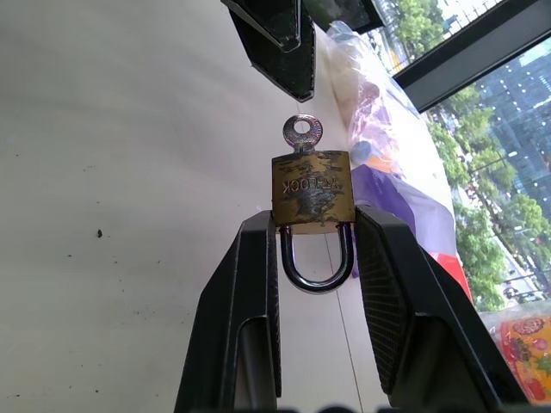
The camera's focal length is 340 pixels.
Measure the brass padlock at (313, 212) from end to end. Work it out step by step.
True size ≈ 5.7 cm
Endpoints: (313, 116), (313, 292)
Size in pixels = 292 - 116 = 176 px
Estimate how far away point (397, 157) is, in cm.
45.0
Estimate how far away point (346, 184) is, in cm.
10.1
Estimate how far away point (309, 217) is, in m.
0.095
